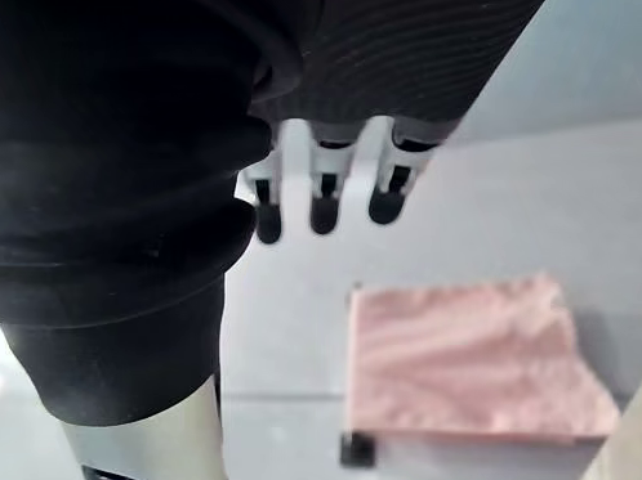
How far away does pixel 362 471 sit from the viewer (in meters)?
0.578

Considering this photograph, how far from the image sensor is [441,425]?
0.544 m

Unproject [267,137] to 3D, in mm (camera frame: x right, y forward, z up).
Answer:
(-9, 62, 16)

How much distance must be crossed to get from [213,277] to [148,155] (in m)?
0.023

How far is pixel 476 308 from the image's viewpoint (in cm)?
68.4

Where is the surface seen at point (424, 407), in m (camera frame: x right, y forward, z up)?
(0.152, 0.573, -0.247)

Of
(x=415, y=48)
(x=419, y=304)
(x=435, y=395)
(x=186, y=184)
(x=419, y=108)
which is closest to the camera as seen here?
(x=186, y=184)

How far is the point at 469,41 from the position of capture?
0.075 m

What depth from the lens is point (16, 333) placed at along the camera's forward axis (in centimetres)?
5.7

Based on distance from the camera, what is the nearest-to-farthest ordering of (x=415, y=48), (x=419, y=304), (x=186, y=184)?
1. (x=186, y=184)
2. (x=415, y=48)
3. (x=419, y=304)

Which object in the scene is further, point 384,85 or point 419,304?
point 419,304

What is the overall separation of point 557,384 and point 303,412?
0.392 meters

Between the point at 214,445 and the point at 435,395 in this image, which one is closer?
the point at 214,445

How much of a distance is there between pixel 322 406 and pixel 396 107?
66.3cm

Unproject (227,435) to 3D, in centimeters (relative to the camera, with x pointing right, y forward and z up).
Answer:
(-16.8, 66.7, -35.1)

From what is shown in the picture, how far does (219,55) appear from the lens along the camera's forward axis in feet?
0.162

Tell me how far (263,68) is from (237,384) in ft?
2.506

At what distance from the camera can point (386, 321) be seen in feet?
2.328

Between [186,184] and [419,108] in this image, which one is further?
[419,108]

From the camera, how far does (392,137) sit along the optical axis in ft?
0.392

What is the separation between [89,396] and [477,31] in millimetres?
92

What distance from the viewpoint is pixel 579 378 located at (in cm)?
55.2
